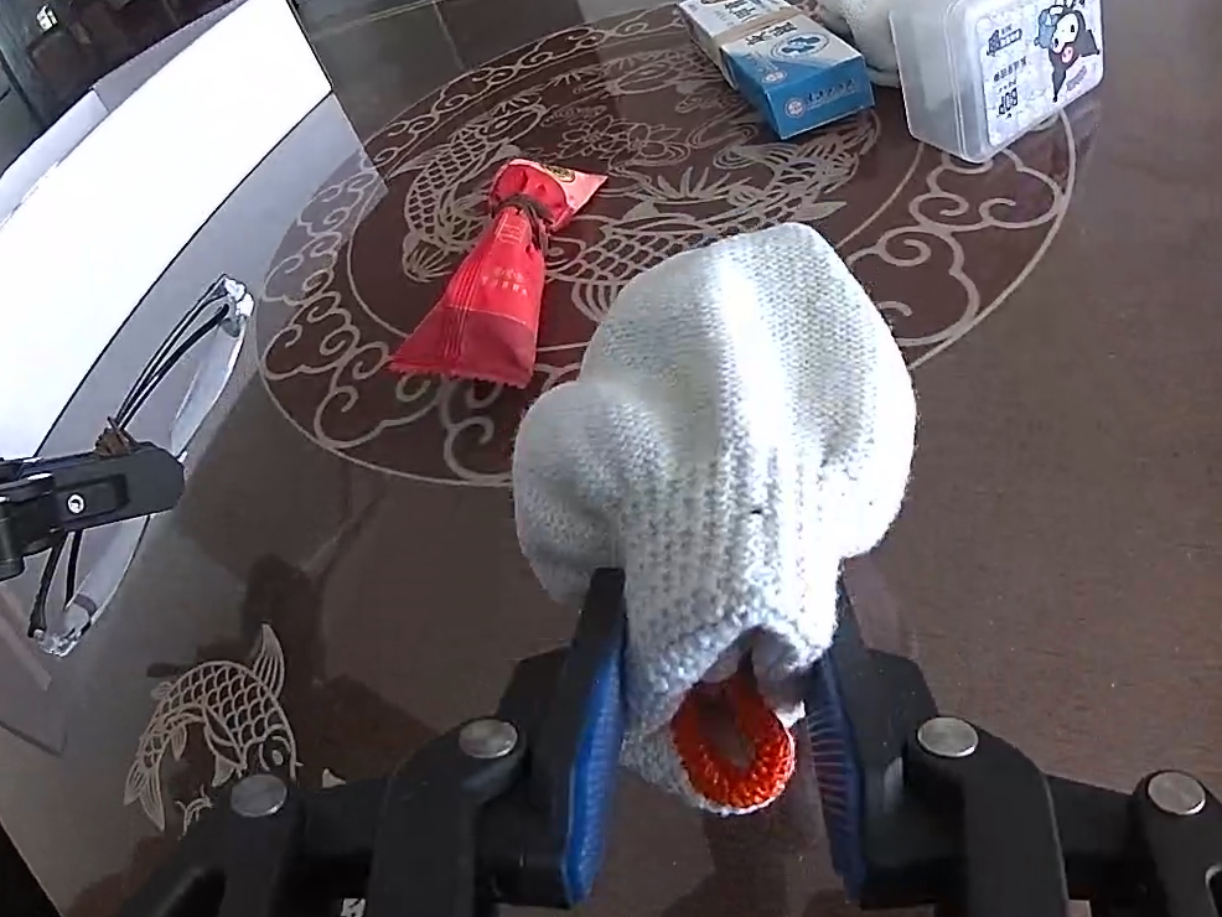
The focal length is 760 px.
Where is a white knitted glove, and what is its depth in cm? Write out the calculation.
Location: (718, 415)
Endpoints: (522, 420), (850, 560)
Span in pixels = √((850 - 522)² + (560 - 420)²) = 357 px
True span ≈ 5.4 cm
Depth = focal length × true span / span in pixels = 760 × 5.4 / 357 = 11.5 cm
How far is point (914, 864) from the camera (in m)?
0.06
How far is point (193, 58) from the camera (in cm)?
37.0
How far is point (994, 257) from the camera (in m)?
0.22
